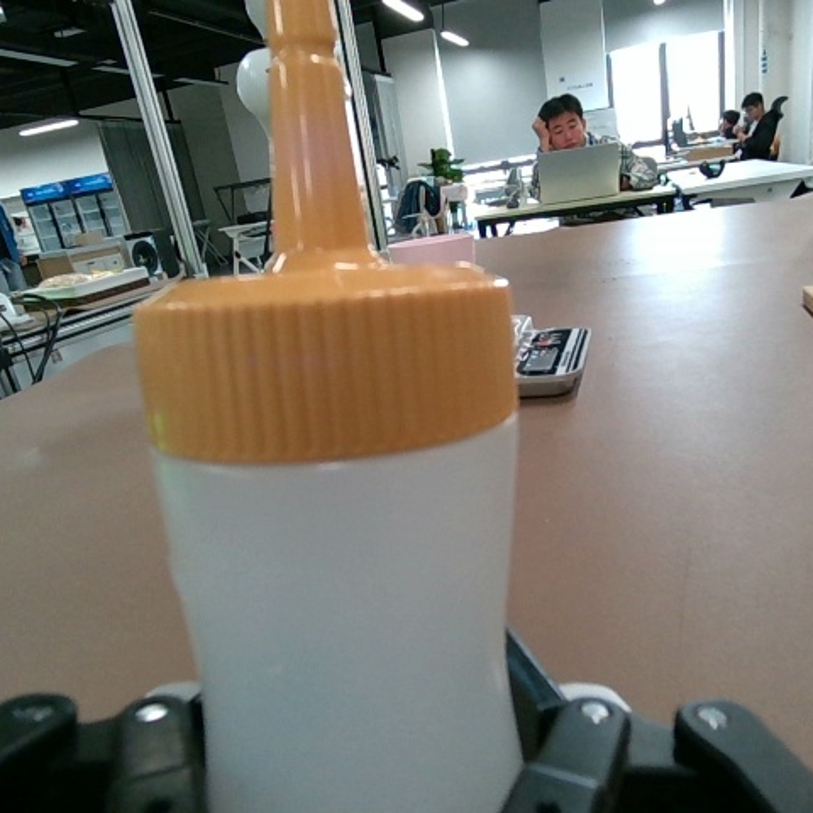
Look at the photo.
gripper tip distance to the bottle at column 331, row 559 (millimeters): 97
